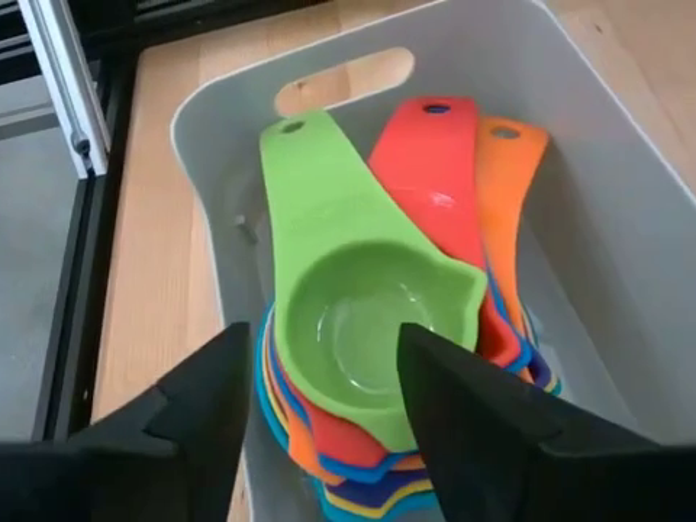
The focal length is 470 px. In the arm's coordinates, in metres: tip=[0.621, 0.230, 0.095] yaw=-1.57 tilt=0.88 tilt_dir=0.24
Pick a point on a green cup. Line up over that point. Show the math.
Green cup: pixel (363, 319)
Spot straight below the gripper: (344, 355)
Error right in the image ≈ 0.006 m
Error up in the image ≈ 0.009 m
Image right, in the arm's axes = (cos(yaw), sin(yaw)) = (cos(-1.57), sin(-1.57)) = (0.001, -1.000)
Image up, in the arm's axes = (-sin(yaw), cos(yaw)) = (1.000, 0.001)
Move = error right * image right + error up * image up = 0.006 * (0.001, -1.000) + 0.009 * (1.000, 0.001) = (0.009, -0.006) m
Target = tip + move = (0.621, 0.230) + (0.009, -0.006) = (0.630, 0.224) m
Distance to move = sqrt(0.009^2 + (-0.006)^2) = 0.011 m
Already lined up (within 0.02 m)? 0.011 < 0.02, so yes
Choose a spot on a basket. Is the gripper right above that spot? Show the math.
Basket: pixel (637, 261)
Spot straight below the gripper: (344, 355)
Error right in the image ≈ 0.087 m
Error up in the image ≈ 0.031 m
Image right, in the arm's axes = (cos(yaw), sin(yaw)) = (cos(-1.57), sin(-1.57)) = (0.001, -1.000)
Image up, in the arm's axes = (-sin(yaw), cos(yaw)) = (1.000, 0.001)
Move = error right * image right + error up * image up = 0.087 * (0.001, -1.000) + 0.031 * (1.000, 0.001) = (0.031, -0.087) m
Target = tip + move = (0.621, 0.230) + (0.031, -0.087) = (0.652, 0.143) m
Distance to move = sqrt(0.031^2 + (-0.087)^2) = 0.092 m
Lined up (within 0.02 m)? 0.092 >= 0.02, so no
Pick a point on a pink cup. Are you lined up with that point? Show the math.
Pink cup: pixel (434, 160)
Spot straight below the gripper: (344, 355)
Error right in the image ≈ 0.031 m
Error up in the image ≈ 0.062 m
Image right, in the arm's axes = (cos(yaw), sin(yaw)) = (cos(-1.57), sin(-1.57)) = (0.001, -1.000)
Image up, in the arm's axes = (-sin(yaw), cos(yaw)) = (1.000, 0.001)
Move = error right * image right + error up * image up = 0.031 * (0.001, -1.000) + 0.062 * (1.000, 0.001) = (0.062, -0.031) m
Target = tip + move = (0.621, 0.230) + (0.062, -0.031) = (0.683, 0.199) m
Distance to move = sqrt(0.062^2 + (-0.031)^2) = 0.069 m
Lined up (within 0.02 m)? 0.069 >= 0.02, so no
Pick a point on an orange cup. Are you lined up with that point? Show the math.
Orange cup: pixel (514, 189)
Spot straight below the gripper: (344, 355)
Error right in the image ≈ 0.053 m
Error up in the image ≈ 0.050 m
Image right, in the arm's axes = (cos(yaw), sin(yaw)) = (cos(-1.57), sin(-1.57)) = (0.001, -1.000)
Image up, in the arm's axes = (-sin(yaw), cos(yaw)) = (1.000, 0.001)
Move = error right * image right + error up * image up = 0.053 * (0.001, -1.000) + 0.050 * (1.000, 0.001) = (0.050, -0.053) m
Target = tip + move = (0.621, 0.230) + (0.050, -0.053) = (0.671, 0.177) m
Distance to move = sqrt(0.050^2 + (-0.053)^2) = 0.073 m
Lined up (within 0.02 m)? 0.073 >= 0.02, so no
